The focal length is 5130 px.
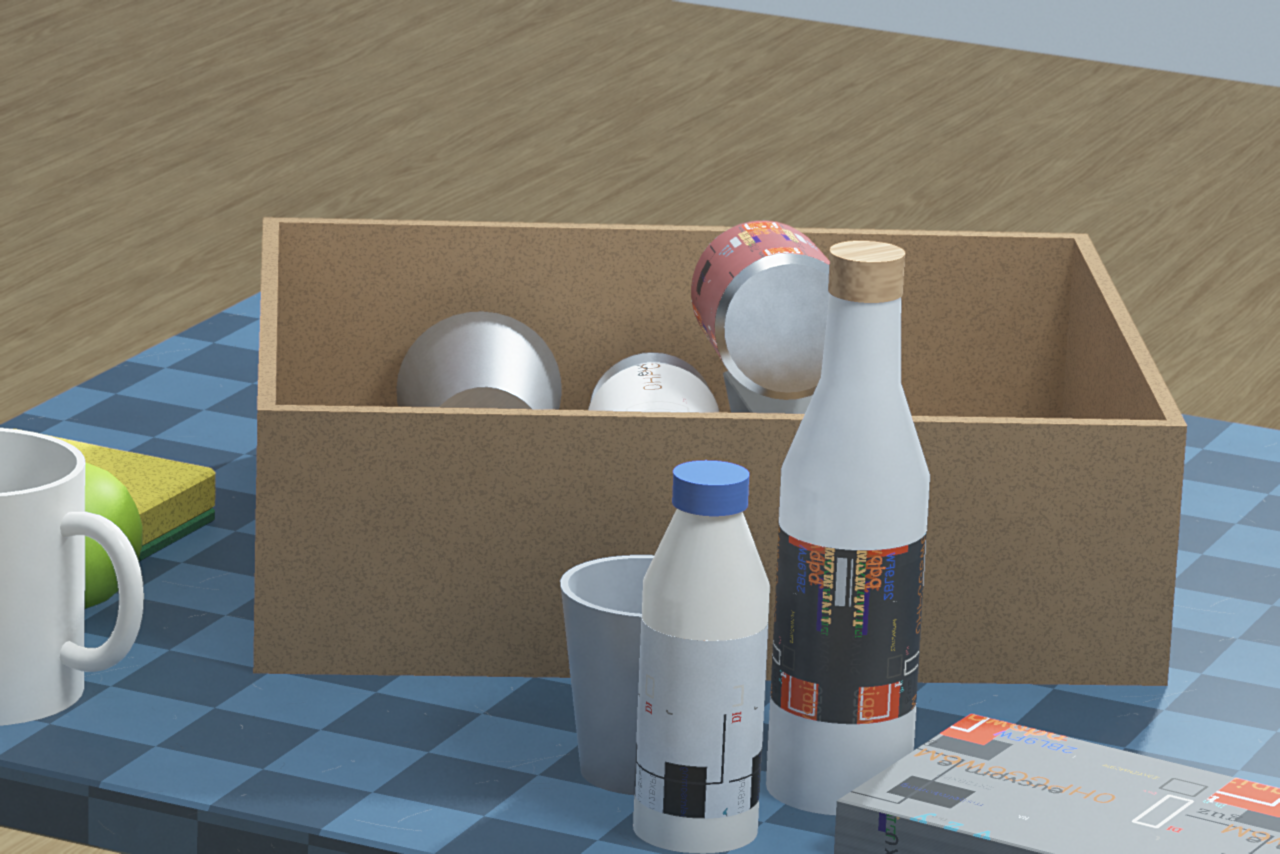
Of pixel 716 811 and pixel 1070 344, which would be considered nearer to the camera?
pixel 716 811

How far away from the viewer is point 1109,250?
601.5 centimetres

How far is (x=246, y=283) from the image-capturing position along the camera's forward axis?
5752mm

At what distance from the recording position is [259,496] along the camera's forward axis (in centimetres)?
219.7

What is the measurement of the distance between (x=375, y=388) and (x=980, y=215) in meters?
3.69

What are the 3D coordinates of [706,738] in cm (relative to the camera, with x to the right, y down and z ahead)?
(2.6, 12.4, 203.5)

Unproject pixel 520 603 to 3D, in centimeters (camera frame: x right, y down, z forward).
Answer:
(-5.2, 7.6, 221.9)

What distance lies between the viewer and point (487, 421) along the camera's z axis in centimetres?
219.2

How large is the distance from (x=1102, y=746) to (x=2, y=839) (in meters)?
2.23

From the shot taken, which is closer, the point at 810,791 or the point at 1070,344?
the point at 810,791

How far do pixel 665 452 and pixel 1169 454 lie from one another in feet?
0.72

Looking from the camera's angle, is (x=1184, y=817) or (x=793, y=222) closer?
(x=1184, y=817)

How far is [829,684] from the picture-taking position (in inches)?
81.75

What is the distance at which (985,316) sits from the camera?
2499mm

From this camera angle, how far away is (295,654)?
7.284 ft

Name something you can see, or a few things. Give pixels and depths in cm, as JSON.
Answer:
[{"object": "can", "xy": [765, 307], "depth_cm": 227.9}, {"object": "bottle", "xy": [702, 670], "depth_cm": 202.6}]

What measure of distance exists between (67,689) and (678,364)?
13.73 inches

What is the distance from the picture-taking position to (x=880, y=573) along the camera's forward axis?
6.768 feet
